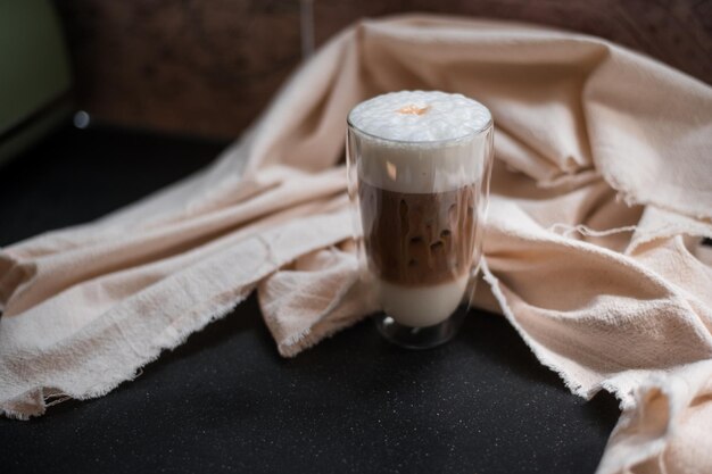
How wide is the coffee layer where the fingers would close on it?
2.5 inches
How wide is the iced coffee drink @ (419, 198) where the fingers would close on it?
2.9 inches
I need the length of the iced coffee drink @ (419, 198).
5.1 inches
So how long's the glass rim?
3.0 inches
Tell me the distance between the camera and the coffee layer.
22.7 inches
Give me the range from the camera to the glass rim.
21.6 inches
